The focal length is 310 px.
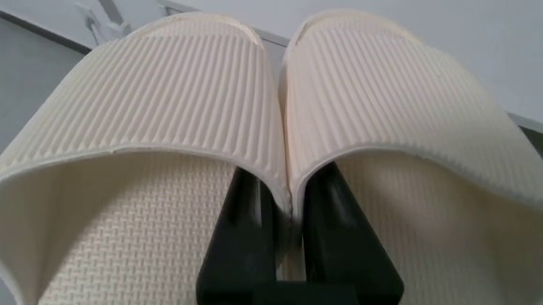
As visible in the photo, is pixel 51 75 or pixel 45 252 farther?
pixel 51 75

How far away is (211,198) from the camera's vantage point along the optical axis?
12.7cm

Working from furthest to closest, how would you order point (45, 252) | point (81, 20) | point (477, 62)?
point (81, 20) > point (477, 62) > point (45, 252)

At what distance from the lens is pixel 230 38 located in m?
0.147

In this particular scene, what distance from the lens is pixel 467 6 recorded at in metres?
0.359

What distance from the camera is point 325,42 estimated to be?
143 millimetres

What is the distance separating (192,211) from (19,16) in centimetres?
191.9

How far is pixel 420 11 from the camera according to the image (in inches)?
13.97

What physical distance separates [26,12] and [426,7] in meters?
1.728

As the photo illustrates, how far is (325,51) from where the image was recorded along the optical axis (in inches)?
5.30

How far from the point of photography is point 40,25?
1.413 meters

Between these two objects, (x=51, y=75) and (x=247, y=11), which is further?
(x=51, y=75)

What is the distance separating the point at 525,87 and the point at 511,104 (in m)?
0.029

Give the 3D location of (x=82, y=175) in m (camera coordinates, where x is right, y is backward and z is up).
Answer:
(-0.076, -0.121, -0.009)

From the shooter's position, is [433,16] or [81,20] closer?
[433,16]

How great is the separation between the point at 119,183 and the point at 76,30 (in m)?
1.501

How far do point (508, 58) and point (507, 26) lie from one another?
0.153 feet

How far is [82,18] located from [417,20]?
4.170 ft

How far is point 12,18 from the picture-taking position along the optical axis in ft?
4.945

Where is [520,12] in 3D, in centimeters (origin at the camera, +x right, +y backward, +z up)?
(27.9, -35.4, 15.8)

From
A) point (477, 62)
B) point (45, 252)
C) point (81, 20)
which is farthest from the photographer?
point (81, 20)

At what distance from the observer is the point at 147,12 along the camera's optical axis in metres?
0.950

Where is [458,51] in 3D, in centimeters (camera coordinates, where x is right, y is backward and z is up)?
(19.7, -33.0, 10.7)
